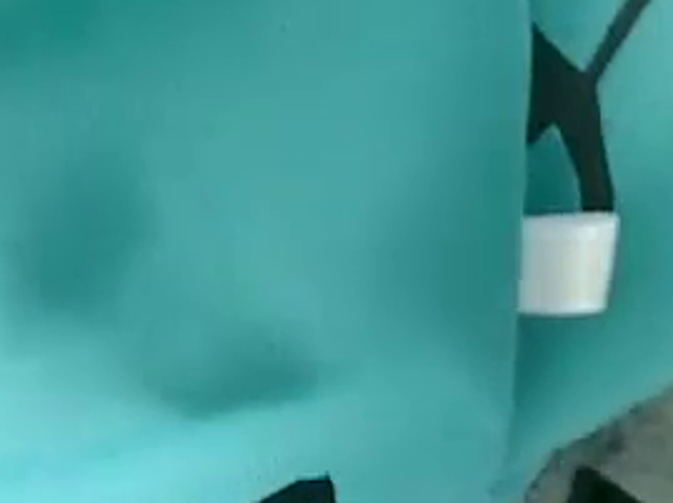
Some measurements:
[INFO] range to the small white tag (millimetres): 148
[INFO] camera depth of point <639, 246> (millimetres): 148
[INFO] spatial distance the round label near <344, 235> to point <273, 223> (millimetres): no round label in this image
